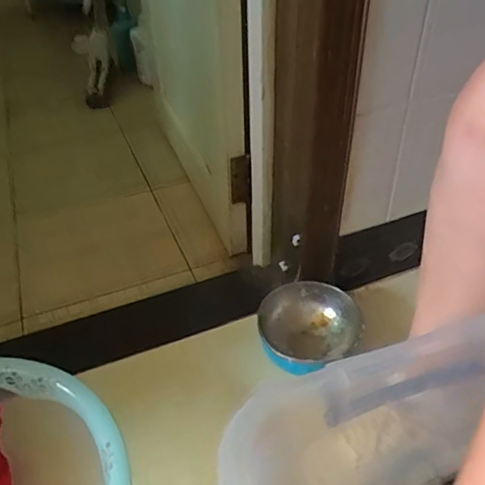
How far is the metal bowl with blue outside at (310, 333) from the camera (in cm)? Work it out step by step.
Edge pixels: (257, 328), (362, 328)
Actual size ~ 15.4 cm
Size in pixels = 362 - 257 = 105 px
Focal length ~ 480 px
Depth = focal length * actual size / size in pixels = 480 * 15.4 / 105 = 70.4 cm
